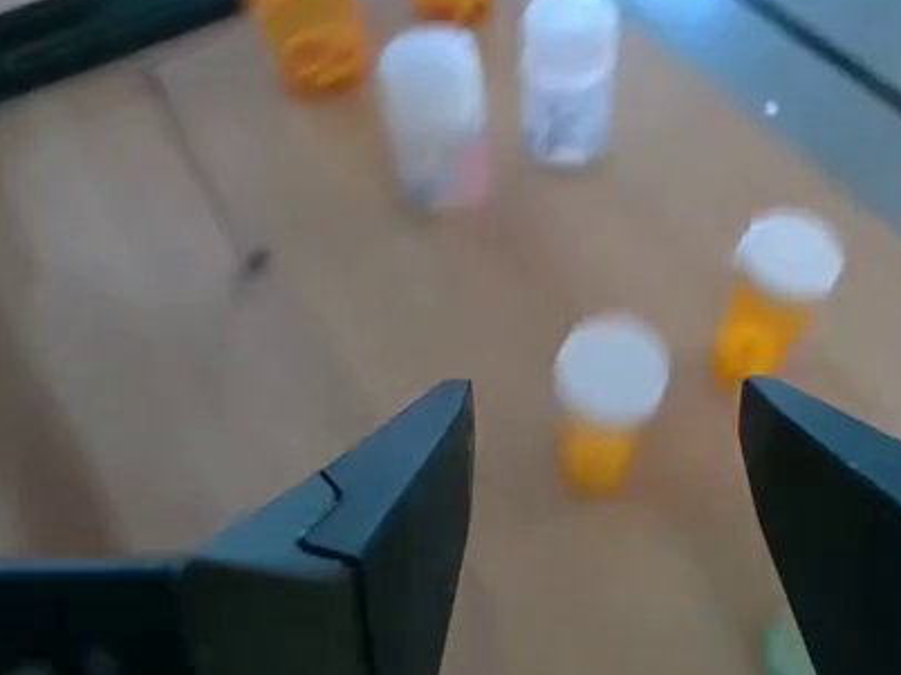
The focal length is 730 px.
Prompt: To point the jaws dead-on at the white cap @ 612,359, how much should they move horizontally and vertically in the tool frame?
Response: right: 0.004 m, then down: 0.022 m

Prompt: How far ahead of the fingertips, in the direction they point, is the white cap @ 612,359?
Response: 0.059 m

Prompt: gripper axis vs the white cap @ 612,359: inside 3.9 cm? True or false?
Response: true

